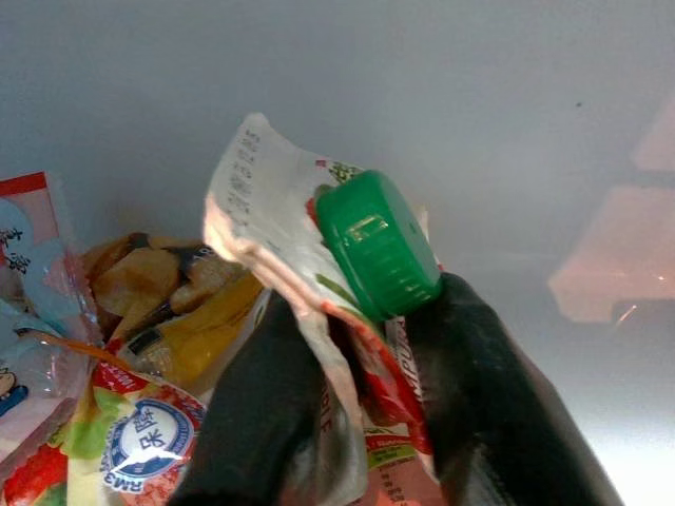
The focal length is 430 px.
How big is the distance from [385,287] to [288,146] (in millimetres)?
39

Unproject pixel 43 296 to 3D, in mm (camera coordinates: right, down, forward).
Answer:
(-81, 13, 120)

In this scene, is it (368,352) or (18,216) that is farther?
(18,216)

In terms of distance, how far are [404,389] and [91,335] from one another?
0.095 m

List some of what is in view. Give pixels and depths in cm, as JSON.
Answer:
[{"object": "green cap", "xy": [374, 246], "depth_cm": 7.3}]

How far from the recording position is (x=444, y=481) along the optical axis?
63mm

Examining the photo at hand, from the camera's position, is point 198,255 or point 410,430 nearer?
point 410,430

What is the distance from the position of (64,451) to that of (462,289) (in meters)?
0.098

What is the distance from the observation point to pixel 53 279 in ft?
0.395

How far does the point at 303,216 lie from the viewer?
0.076 meters

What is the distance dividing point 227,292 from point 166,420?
0.146 ft

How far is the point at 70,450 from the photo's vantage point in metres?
0.100

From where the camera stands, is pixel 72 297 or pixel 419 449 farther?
pixel 72 297

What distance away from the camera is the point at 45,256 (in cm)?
12.0

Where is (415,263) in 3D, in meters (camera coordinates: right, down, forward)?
(0.013, 0.002, 0.074)

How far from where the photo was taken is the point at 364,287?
0.073m

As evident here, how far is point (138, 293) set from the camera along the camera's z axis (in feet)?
0.450

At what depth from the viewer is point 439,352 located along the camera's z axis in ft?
0.219
